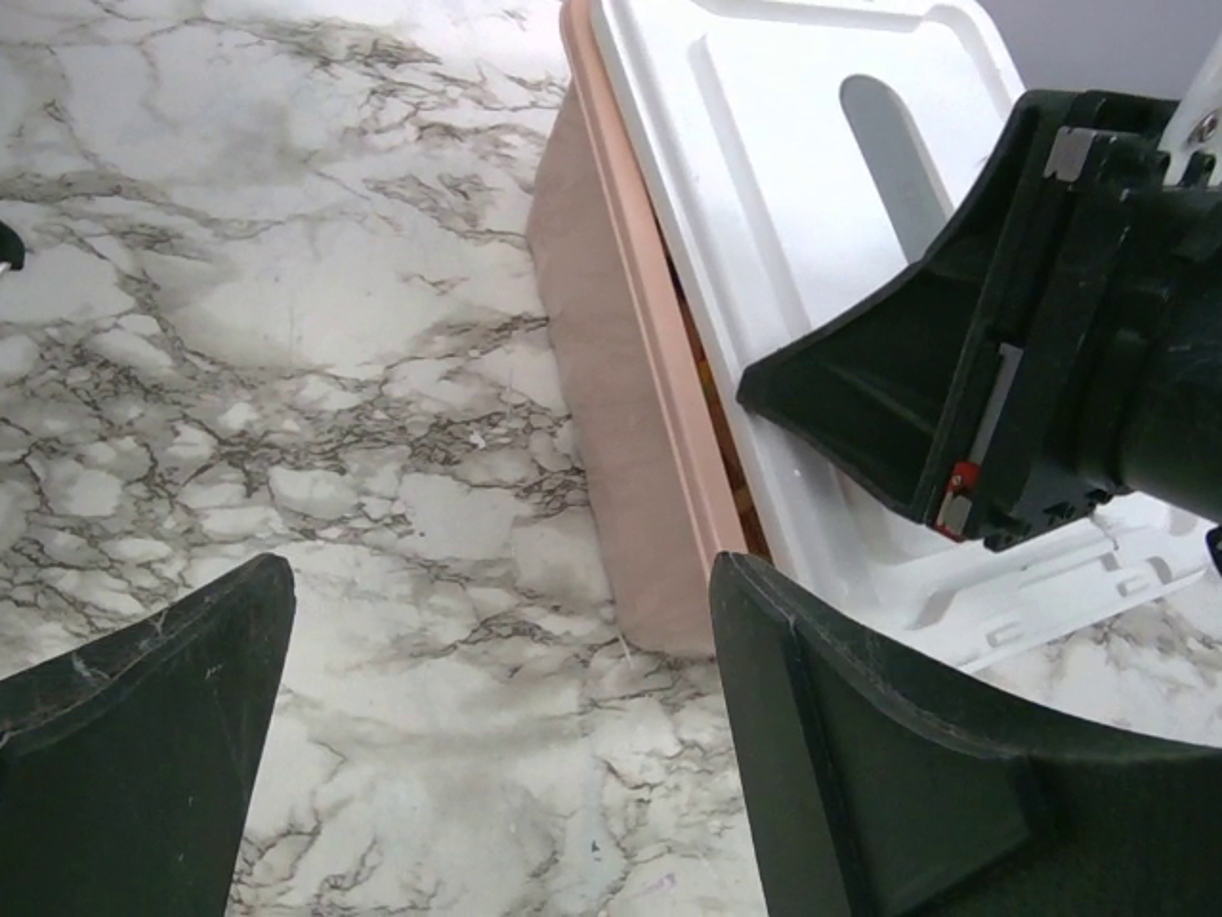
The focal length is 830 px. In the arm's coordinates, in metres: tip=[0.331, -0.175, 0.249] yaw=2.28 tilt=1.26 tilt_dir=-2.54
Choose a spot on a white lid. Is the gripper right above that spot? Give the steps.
White lid: at (732, 71)
Where the gripper would land: (353, 699)
Gap right in the image ≈ 0.108 m
Gap up in the image ≈ 0.223 m
Image right, in the arm's axes = (cos(yaw), sin(yaw)) = (cos(2.28), sin(2.28)) = (-0.651, 0.759)
Image up, in the arm's axes = (-sin(yaw), cos(yaw)) = (-0.759, -0.651)
Move = gap right * image right + gap up * image up = 0.108 * (-0.651, 0.759) + 0.223 * (-0.759, -0.651) = (-0.240, -0.063) m
Target = tip + move = (0.331, -0.175) + (-0.240, -0.063) = (0.091, -0.238) m
Distance to move = sqrt((-0.240)^2 + (-0.063)^2) = 0.248 m
Lined up (within 0.02 m)? 0.248 >= 0.02, so no
